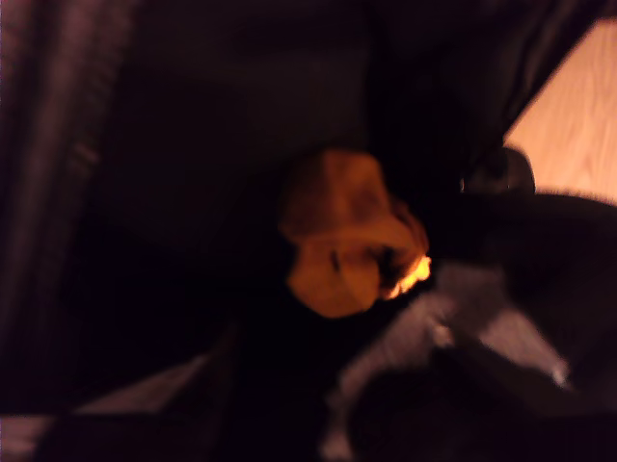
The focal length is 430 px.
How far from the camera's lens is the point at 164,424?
0.279ft

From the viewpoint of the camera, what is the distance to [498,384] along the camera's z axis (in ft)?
0.292

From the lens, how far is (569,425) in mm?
68

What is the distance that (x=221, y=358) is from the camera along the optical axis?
113mm

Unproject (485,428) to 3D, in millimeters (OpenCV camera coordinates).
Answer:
(36, 41, 93)

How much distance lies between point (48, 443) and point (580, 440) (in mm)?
73

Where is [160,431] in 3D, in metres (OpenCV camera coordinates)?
(-0.029, 0.037, 0.083)

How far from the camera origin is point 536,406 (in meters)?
0.080

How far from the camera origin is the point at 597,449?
2.37 inches

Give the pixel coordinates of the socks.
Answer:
(350, 237)

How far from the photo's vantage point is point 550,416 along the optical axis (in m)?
0.076

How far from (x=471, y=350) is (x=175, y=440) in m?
0.070

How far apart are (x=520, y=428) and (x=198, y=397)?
0.220 ft

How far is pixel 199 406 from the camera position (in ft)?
0.328
